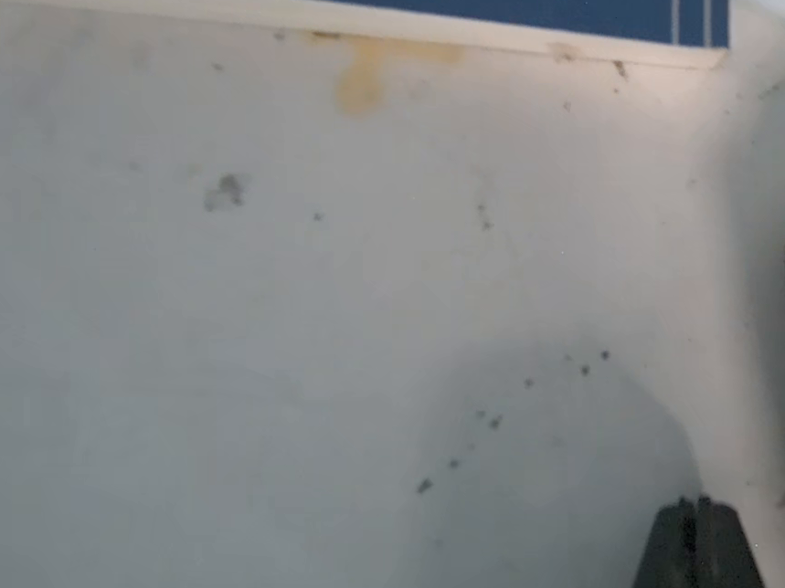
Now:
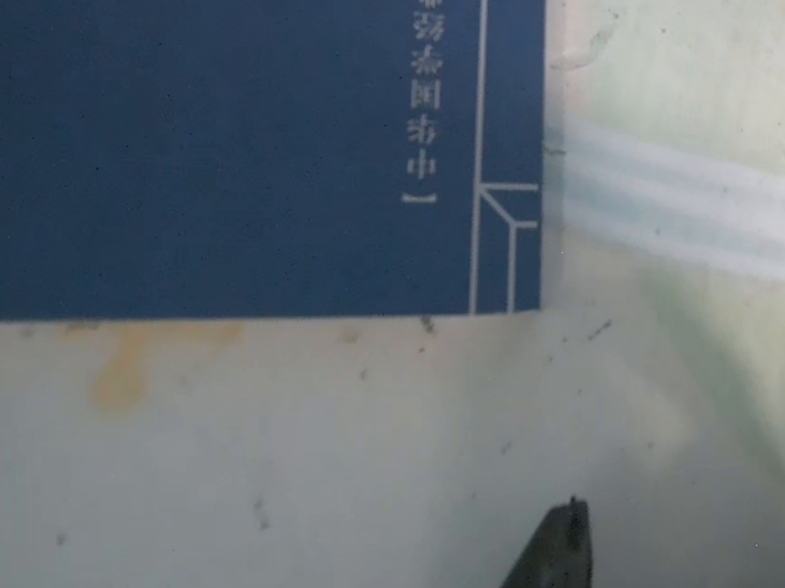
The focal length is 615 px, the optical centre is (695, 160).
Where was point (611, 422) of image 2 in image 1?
[782, 172]
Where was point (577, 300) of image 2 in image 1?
[749, 62]
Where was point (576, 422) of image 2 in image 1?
[751, 168]
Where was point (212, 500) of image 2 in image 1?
[444, 196]
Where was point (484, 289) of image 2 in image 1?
[684, 25]
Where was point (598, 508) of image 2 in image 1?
[772, 244]
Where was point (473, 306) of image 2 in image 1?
[676, 37]
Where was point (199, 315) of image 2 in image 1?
[440, 20]
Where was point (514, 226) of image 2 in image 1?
out of view
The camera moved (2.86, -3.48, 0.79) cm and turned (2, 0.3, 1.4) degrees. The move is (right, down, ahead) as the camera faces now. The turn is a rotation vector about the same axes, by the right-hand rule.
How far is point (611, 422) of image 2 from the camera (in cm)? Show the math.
Same point in image 1: (782, 172)
Lens distortion: small, but non-square pixels can throw off triangulation
Estimated depth ≈ 10.1 cm
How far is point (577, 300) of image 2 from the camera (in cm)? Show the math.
Same point in image 1: (749, 62)
Lens distortion: small, but non-square pixels can throw off triangulation
Estimated depth ≈ 10.3 cm
